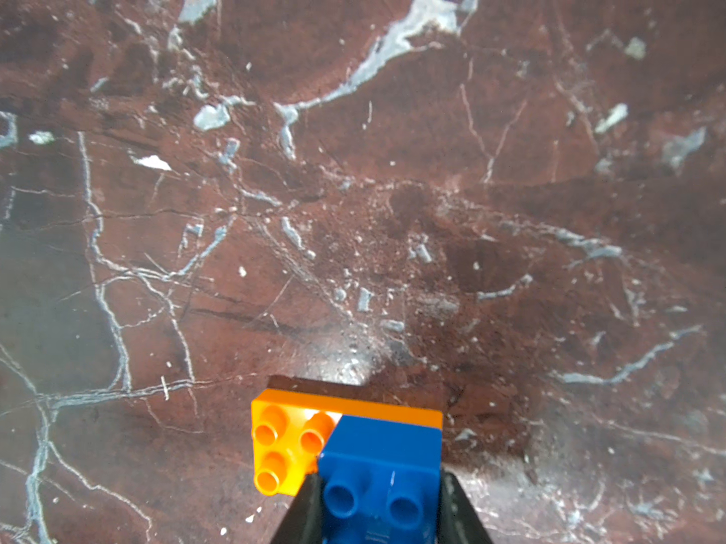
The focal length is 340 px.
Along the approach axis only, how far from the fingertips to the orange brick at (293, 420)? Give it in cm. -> 2.2 centimetres
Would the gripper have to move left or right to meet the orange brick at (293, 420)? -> left
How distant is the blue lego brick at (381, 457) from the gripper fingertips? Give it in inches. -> 0.5 inches
